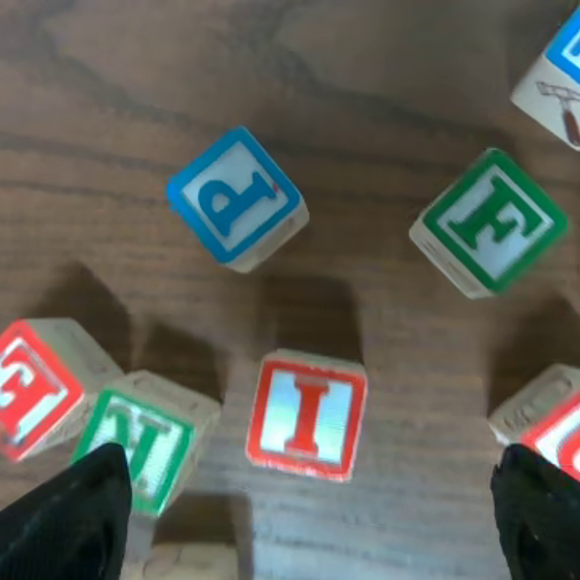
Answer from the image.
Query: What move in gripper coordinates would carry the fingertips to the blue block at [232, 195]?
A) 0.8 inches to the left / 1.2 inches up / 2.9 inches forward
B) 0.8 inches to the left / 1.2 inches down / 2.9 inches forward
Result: A) 0.8 inches to the left / 1.2 inches up / 2.9 inches forward
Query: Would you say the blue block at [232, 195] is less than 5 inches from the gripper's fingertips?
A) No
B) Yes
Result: B) Yes
